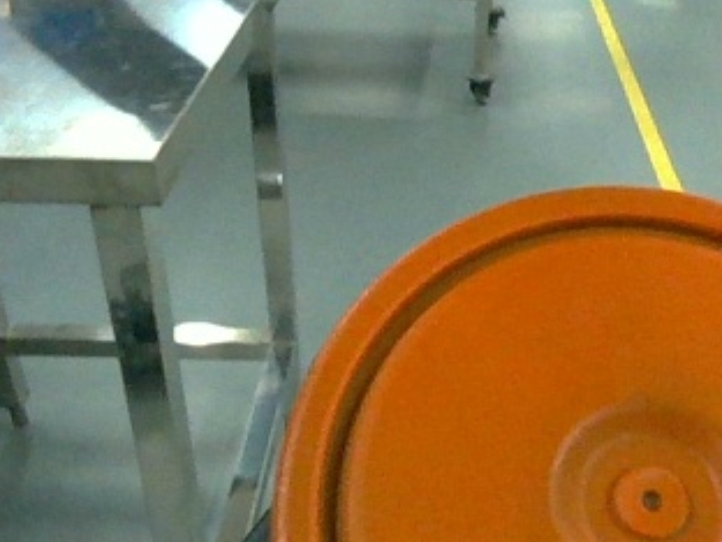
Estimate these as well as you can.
Q1. From the camera, how far is the point at 278,327? Tell me briefly.
A1. It's about 1450 millimeters away.

Q2. From the camera, how far is the point at 568,455? Tell me briefly.
A2. It's about 65 millimeters away.

Q3. From the camera, how far is the point at 140,304? Tell me briefly.
A3. It's about 749 millimeters away.

Q4. From the camera, how far is the point at 341,420? Tell me briefly.
A4. It's about 67 millimeters away.

